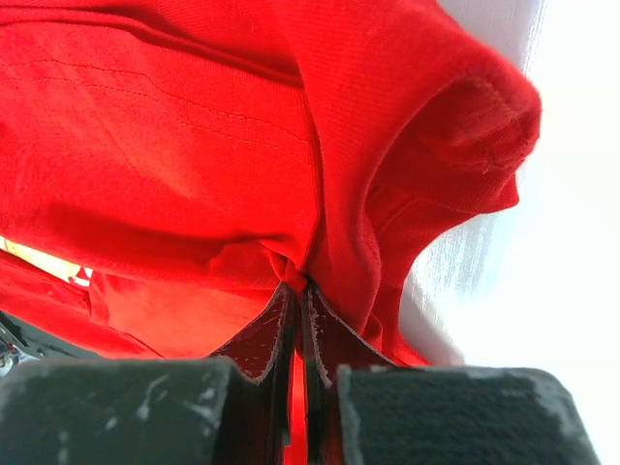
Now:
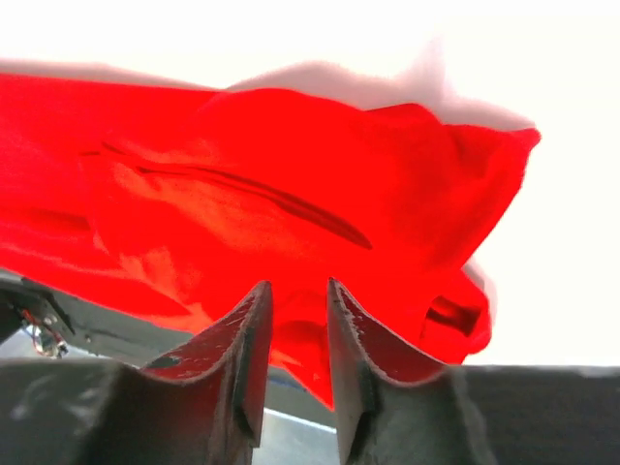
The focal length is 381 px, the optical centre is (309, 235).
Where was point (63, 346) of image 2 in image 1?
[18, 356]
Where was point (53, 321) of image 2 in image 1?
[2, 332]
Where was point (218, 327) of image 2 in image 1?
on the gripper
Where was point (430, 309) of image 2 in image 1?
hidden
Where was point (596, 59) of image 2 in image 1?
out of view
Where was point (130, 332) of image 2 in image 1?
[82, 354]
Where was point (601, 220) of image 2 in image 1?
out of view
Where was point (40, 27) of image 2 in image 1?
out of view
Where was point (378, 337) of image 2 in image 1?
on the gripper
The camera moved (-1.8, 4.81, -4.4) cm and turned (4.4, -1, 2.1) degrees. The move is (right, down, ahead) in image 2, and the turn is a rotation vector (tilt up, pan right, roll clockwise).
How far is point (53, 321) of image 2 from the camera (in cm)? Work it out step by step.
Same point in image 1: (2, 332)
Lens distortion: small
With the camera's turn undone = (2, 332) rotated by (-4.4, 1, -2.1) degrees = (10, 374)
Disparity in y = 374 - 321 = 53 px
Pixels from centre = 374 - 235 = 139 px
Depth = (focal length * move down - pixels from centre * move ahead) / disparity = (381 * 4.81 - 139 * (-4.4)) / 53 = (1832.61 - (-611.6)) / 53 = 2444.21 / 53 = 46.1 cm
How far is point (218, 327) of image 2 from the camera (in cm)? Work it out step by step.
Same point in image 1: it moves with the camera, so can't triangulate
Depth ~ 9.5 cm
